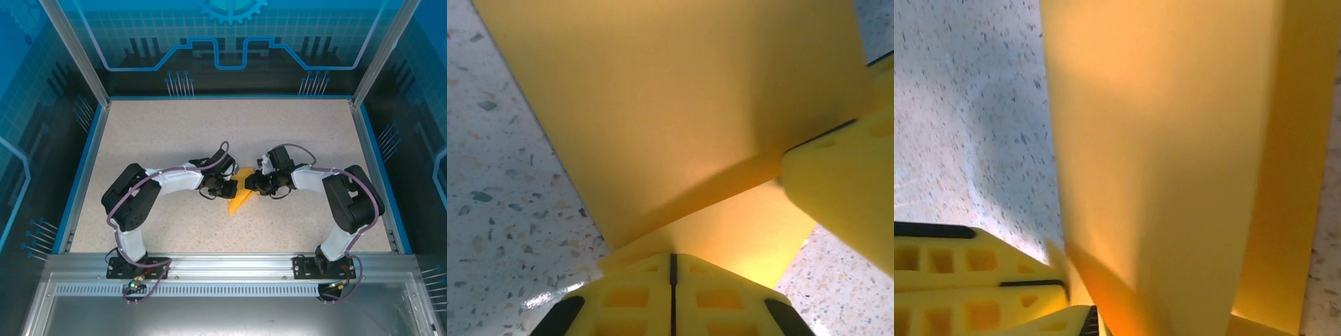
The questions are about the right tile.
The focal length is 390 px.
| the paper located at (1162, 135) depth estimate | 9.6 centimeters |
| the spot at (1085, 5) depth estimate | 11.0 centimeters |
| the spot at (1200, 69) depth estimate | 8.4 centimeters |
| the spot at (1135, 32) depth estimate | 9.7 centimeters |
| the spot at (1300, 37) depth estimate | 7.0 centimeters |
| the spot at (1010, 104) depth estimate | 16.2 centimeters |
